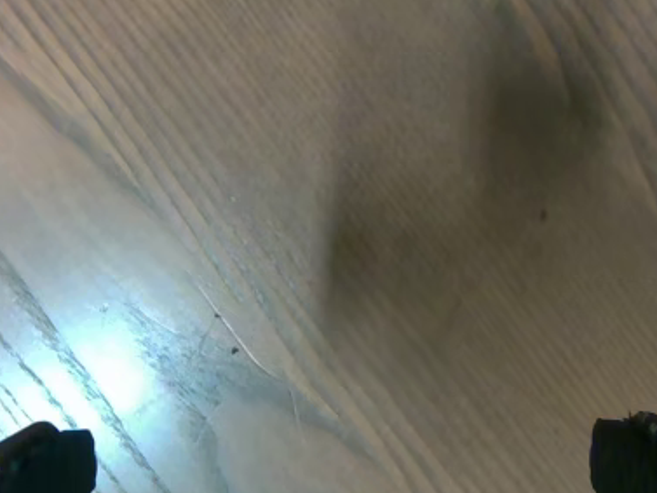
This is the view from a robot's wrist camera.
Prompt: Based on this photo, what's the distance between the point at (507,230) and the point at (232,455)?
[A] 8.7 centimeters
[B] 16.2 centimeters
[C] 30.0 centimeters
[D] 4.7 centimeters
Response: B

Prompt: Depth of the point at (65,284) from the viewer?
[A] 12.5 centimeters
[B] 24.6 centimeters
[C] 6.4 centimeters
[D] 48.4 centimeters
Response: B

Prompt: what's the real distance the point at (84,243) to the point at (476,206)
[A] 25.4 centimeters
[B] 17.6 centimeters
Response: B

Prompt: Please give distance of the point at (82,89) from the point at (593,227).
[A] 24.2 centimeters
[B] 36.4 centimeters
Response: A

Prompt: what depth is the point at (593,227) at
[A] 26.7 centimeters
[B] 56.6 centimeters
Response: A

